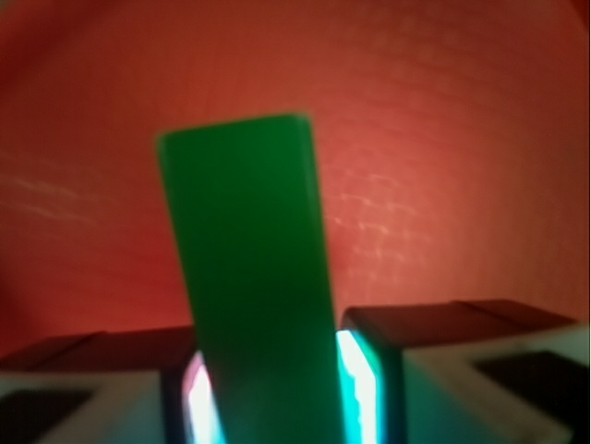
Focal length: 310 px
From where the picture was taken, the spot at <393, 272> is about five inches away.
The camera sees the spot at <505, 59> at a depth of four inches.
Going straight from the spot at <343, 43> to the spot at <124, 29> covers three inches.
